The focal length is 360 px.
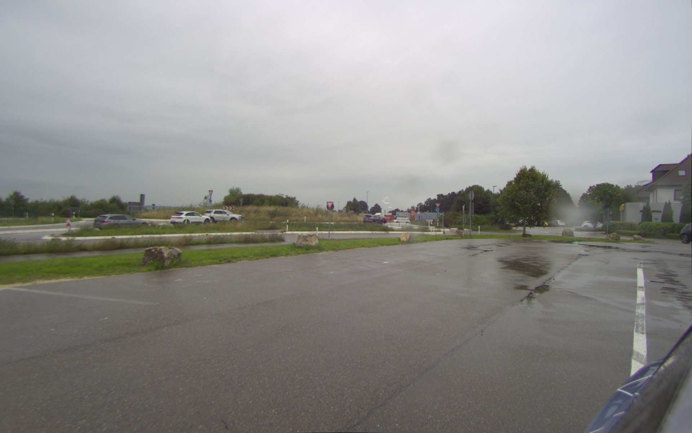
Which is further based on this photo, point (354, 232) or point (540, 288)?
point (354, 232)

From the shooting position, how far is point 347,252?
1169 centimetres

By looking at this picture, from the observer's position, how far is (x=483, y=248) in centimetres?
1455

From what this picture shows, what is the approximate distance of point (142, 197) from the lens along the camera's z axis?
4135 centimetres

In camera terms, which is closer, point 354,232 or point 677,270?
point 677,270

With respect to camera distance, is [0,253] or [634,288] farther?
[0,253]

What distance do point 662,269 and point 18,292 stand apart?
14410 millimetres

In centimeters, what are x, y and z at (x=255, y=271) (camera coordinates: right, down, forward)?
(-196, 129, 815)

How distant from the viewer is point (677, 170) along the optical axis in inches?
2030

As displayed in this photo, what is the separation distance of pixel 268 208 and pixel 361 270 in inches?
2162

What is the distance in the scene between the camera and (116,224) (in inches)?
1141

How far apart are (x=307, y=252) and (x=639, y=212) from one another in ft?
186

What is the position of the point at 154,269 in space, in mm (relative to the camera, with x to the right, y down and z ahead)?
(-4214, 1226, 8079)

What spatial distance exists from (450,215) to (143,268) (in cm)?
5937

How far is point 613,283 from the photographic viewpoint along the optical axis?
7609mm

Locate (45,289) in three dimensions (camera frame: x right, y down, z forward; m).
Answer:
(-4.92, 1.23, 5.95)

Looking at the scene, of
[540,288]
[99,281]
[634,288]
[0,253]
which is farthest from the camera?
[540,288]

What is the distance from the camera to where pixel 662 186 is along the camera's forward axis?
5174 centimetres

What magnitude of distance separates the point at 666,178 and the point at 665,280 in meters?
59.0

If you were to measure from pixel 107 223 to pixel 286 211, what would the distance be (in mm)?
28909

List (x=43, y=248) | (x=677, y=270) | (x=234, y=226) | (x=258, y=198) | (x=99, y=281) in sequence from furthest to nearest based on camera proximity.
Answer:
(x=258, y=198)
(x=234, y=226)
(x=43, y=248)
(x=677, y=270)
(x=99, y=281)

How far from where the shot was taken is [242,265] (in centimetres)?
883

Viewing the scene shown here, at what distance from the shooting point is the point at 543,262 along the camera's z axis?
11.0 meters
